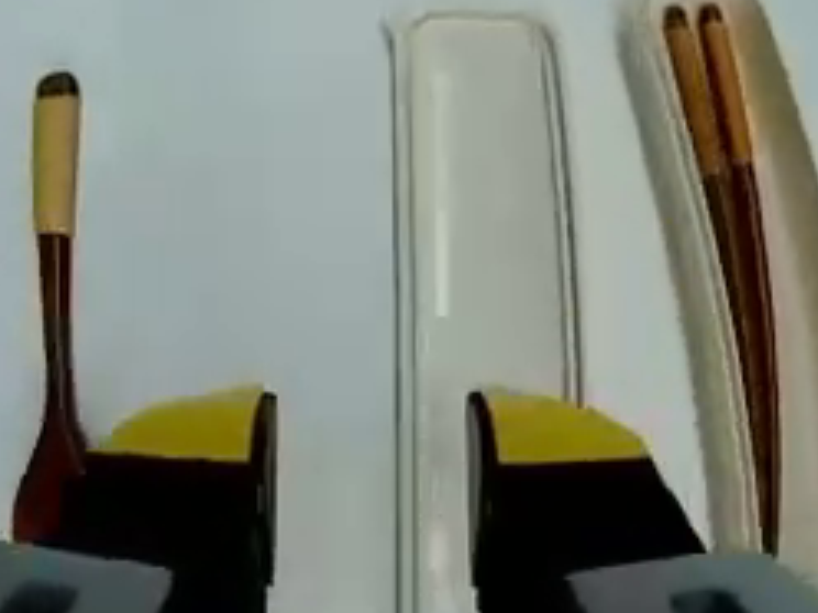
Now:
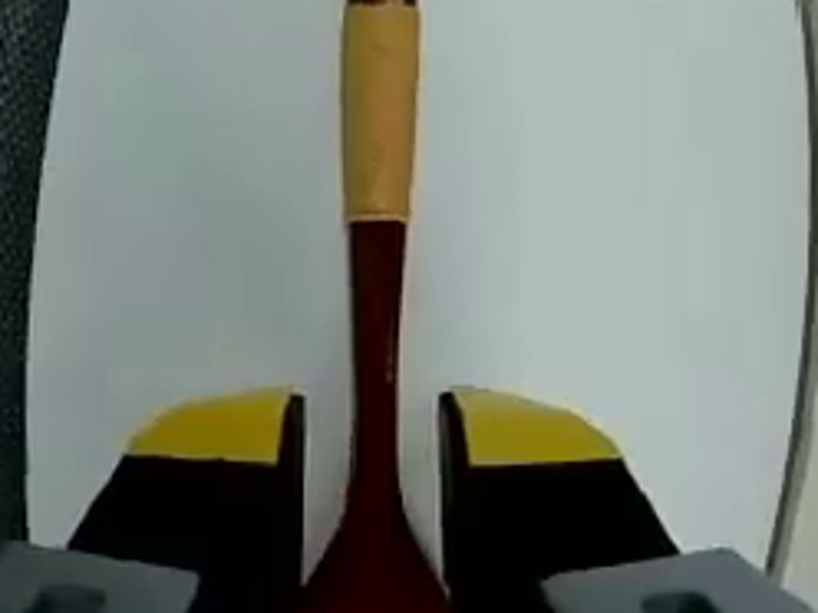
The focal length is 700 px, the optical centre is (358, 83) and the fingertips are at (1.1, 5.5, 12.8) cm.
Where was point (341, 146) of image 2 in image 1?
[33, 193]
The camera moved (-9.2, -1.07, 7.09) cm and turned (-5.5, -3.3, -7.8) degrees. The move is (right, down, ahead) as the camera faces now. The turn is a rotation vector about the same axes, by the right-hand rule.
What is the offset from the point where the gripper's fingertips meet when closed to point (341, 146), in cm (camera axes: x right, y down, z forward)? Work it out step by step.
In image 1: (33, 193)
Lens distortion: too large to triangulate
Estimated depth ≈ 14.2 cm
Right of the camera = (x - centre x) * depth / focal length = (341 - 358) * 14.2 / 700 = -0.3 cm
Down from the camera = (y - centre y) * depth / focal length = (146 - 83) * 14.2 / 700 = 1.3 cm
From the fingertips = (right, down, depth) - fingertips = (-0.3, 1.3, 14.2) - (1.1, 5.5, 12.8) = (-1.4, -4.2, 1.4) cm
Would the fingertips close on that exact spot? no
